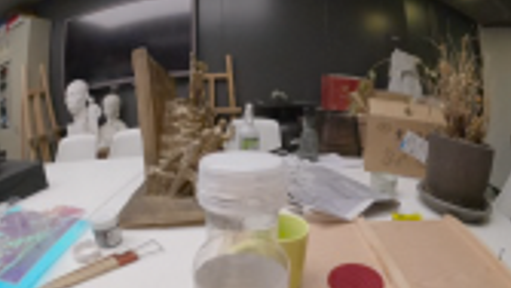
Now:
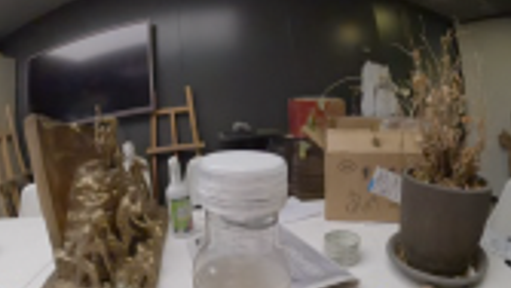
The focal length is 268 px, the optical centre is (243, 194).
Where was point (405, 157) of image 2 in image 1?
[430, 126]
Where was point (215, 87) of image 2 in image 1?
[254, 58]
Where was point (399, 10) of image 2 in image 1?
[427, 5]
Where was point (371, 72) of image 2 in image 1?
[399, 59]
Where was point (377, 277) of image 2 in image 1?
[411, 205]
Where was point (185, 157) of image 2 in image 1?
[224, 119]
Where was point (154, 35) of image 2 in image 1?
[197, 6]
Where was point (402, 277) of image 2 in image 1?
[429, 207]
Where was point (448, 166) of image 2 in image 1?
[462, 130]
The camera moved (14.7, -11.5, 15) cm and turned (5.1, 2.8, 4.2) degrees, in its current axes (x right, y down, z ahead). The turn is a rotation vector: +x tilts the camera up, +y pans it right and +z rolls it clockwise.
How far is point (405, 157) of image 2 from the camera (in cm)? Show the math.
Same point in image 1: (430, 126)
Lens distortion: too large to triangulate
Depth by eye ≈ 66.1 cm
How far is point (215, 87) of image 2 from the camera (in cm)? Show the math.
Same point in image 1: (254, 58)
Lens distortion: too large to triangulate
Depth by eye ≈ 223.6 cm
